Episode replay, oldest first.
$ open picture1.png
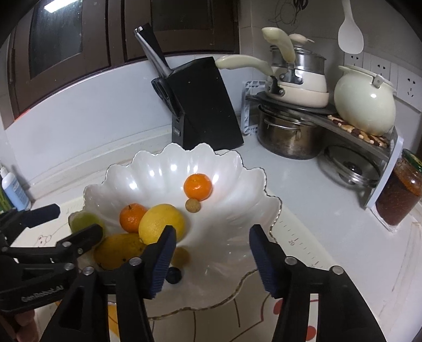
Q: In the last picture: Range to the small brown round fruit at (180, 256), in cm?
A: I'd estimate 19.3 cm.
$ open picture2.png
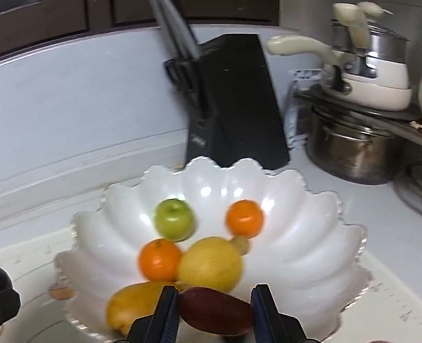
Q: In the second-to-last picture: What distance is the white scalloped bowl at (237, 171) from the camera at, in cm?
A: 26.6 cm from the camera.
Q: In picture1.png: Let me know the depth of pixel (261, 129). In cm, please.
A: Roughly 43.0 cm from the viewpoint.
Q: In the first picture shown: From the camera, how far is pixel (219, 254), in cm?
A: Looks like 19.4 cm.
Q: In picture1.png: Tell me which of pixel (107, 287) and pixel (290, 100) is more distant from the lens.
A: It would be pixel (290, 100).
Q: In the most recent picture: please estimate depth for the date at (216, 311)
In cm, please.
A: 10.5 cm or so.
